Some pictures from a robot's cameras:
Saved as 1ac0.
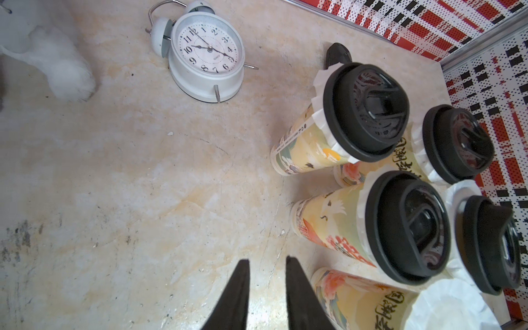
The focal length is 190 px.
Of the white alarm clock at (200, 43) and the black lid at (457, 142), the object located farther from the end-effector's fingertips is the white alarm clock.
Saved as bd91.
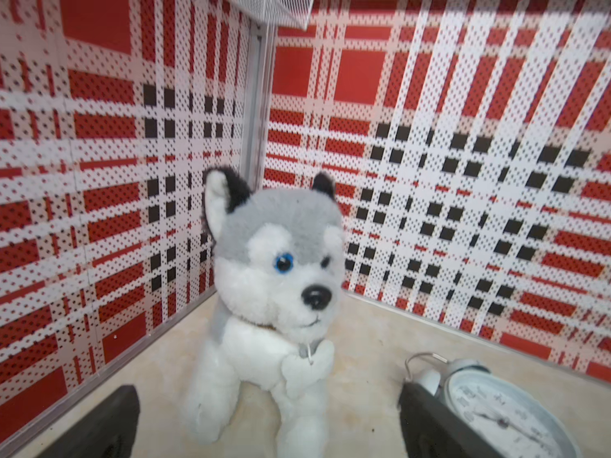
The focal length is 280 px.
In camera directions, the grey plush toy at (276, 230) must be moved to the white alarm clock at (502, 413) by 223 mm to the right, 164 mm down and 80 mm forward.
